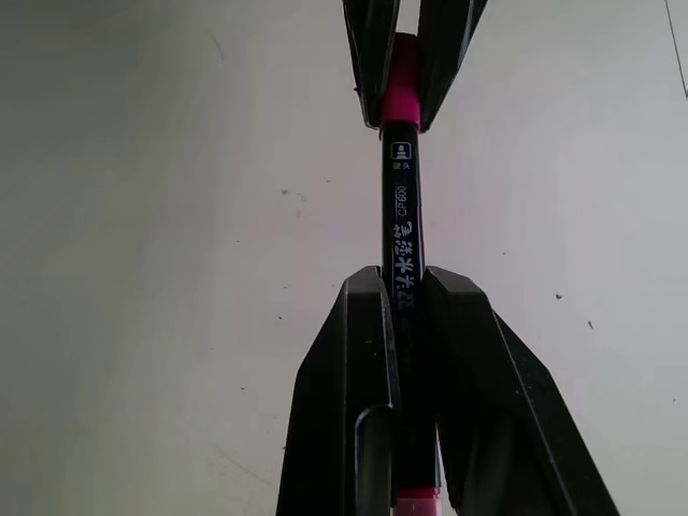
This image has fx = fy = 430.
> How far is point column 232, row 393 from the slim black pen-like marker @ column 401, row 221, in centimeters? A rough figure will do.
Approximately 10cm.
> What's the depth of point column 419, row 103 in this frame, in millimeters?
The depth is 106mm.
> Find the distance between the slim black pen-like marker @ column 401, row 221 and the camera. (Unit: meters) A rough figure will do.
About 0.10m from the camera.
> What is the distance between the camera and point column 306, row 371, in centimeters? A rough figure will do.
6cm, roughly.
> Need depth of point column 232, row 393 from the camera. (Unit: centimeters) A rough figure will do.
Maybe 15cm.
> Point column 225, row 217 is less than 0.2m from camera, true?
yes
